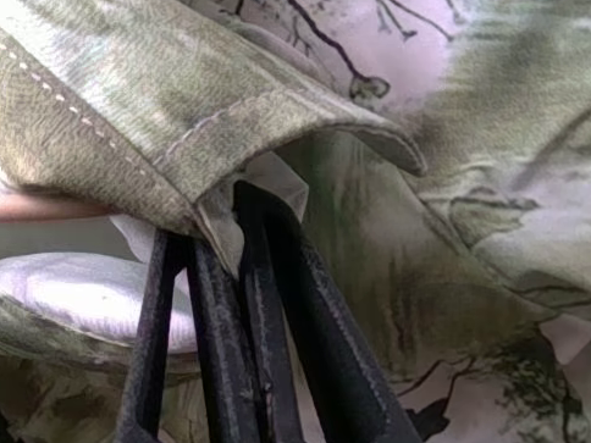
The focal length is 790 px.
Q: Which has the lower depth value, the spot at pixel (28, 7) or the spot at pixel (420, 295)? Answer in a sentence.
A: Of the spot at pixel (28, 7) and the spot at pixel (420, 295), the camera is closer to the spot at pixel (28, 7).
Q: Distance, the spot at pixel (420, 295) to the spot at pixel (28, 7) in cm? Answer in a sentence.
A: The direct distance between the spot at pixel (420, 295) and the spot at pixel (28, 7) works out to 13.1 cm.
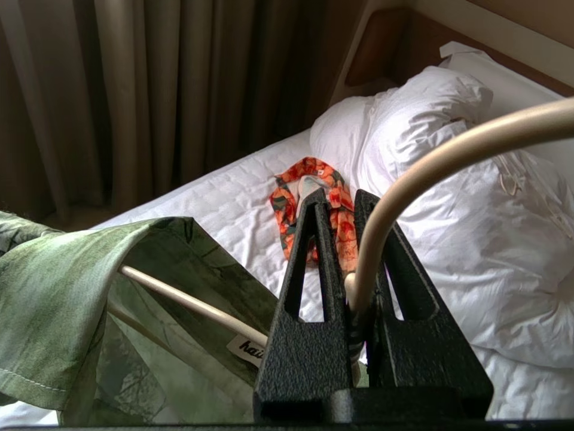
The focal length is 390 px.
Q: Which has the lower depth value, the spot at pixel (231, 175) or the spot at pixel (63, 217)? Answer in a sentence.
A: Of the spot at pixel (231, 175) and the spot at pixel (63, 217), the camera is closer to the spot at pixel (231, 175).
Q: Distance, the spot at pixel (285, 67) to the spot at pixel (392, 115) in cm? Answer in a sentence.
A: The direct distance between the spot at pixel (285, 67) and the spot at pixel (392, 115) works out to 113.7 cm.
